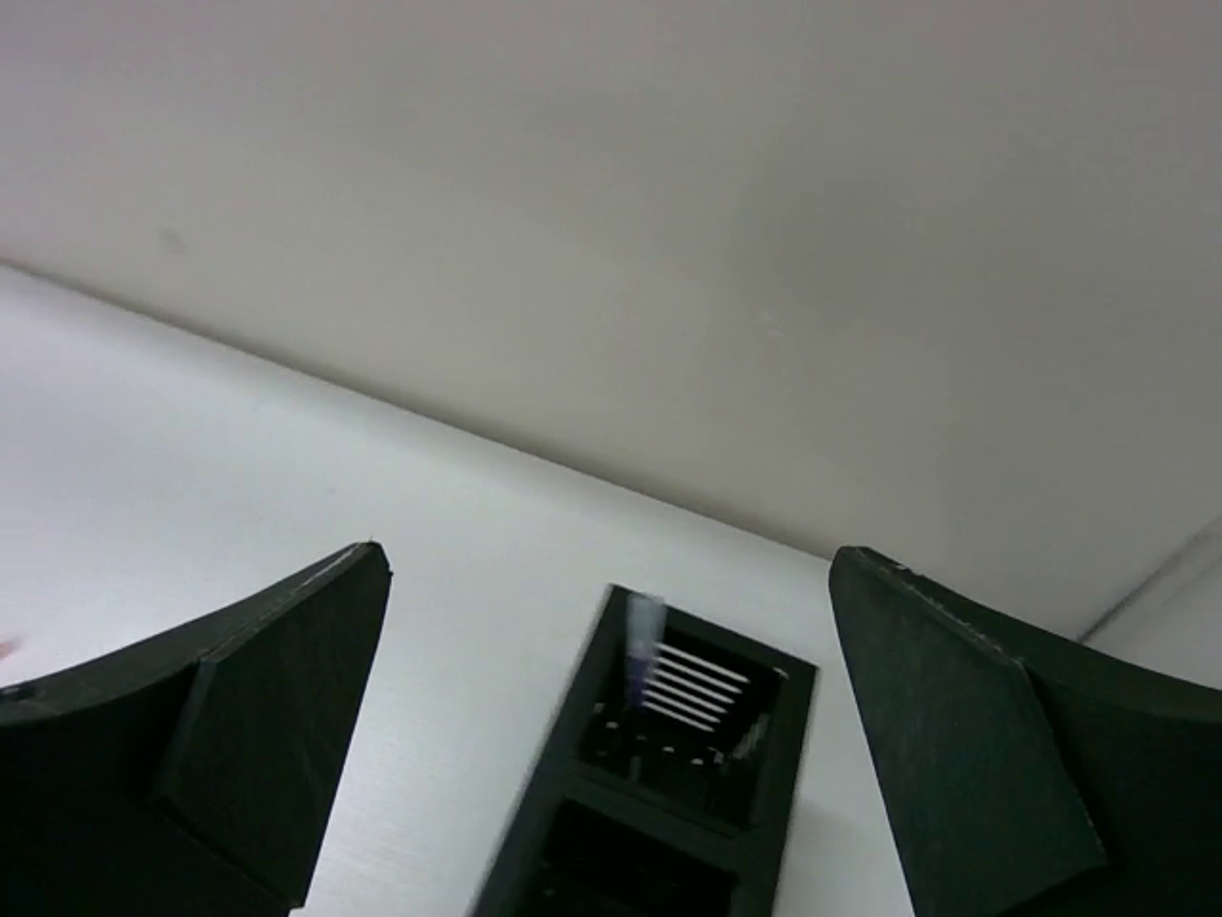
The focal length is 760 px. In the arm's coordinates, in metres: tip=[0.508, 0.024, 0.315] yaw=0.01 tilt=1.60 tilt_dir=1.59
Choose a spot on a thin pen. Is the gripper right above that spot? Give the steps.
Thin pen: at (640, 652)
Spot straight below the gripper: (523, 834)
Gap right in the image ≈ 0.048 m
Gap up in the image ≈ 0.083 m
Image right, in the arm's axes = (cos(yaw), sin(yaw)) = (cos(0.01), sin(0.01)) = (1.000, 0.010)
Image up, in the arm's axes = (-sin(yaw), cos(yaw)) = (-0.010, 1.000)
Move = gap right × image right + gap up × image up = 0.048 × (1.000, 0.010) + 0.083 × (-0.010, 1.000) = (0.047, 0.083) m
Target = tip + move = (0.508, 0.024) + (0.047, 0.083) = (0.555, 0.107) m
Length of the move = √(0.047² + 0.083²) = 0.095 m
Lined up (within 0.02 m)? 0.095 ≥ 0.02, so no
